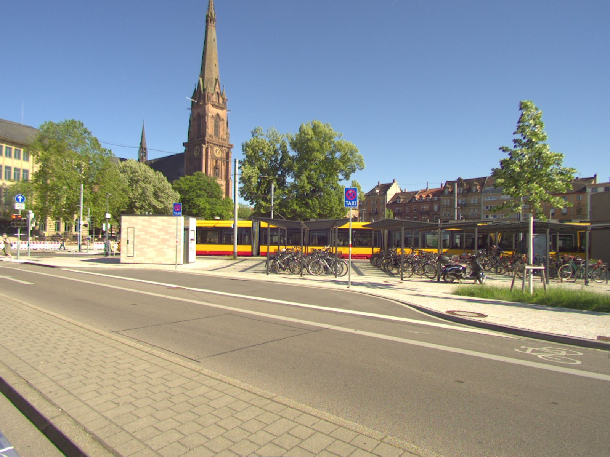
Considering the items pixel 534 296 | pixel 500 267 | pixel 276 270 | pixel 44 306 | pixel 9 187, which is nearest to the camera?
pixel 44 306

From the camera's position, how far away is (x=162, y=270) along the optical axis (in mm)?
18026

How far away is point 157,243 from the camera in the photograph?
2161cm

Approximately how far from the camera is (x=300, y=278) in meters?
16.3

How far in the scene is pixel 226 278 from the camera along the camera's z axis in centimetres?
1523

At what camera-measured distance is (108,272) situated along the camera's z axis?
57.9 feet

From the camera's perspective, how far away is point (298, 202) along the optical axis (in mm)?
60636

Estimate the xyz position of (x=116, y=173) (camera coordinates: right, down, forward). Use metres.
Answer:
(-35.74, -10.21, 69.55)

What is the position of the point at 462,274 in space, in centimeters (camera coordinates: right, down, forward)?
(622, 179, 1568)

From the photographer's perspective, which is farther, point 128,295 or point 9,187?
point 9,187

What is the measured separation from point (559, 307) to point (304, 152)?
172 feet

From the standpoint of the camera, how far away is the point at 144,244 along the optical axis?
21632 millimetres

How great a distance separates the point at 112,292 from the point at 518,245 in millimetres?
25267

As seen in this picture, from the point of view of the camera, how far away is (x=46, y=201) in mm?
57711

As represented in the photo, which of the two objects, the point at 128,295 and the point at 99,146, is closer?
the point at 128,295

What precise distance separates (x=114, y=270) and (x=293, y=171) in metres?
46.1

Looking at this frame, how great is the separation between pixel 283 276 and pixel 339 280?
8.56 feet

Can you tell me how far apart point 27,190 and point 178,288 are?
61783mm

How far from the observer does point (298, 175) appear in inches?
2745

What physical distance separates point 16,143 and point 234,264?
7069 centimetres

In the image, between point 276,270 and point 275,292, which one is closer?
point 275,292

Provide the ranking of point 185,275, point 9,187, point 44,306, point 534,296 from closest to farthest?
point 44,306 < point 534,296 < point 185,275 < point 9,187

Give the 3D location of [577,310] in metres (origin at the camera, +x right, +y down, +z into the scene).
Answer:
(6.34, 1.86, 9.42)
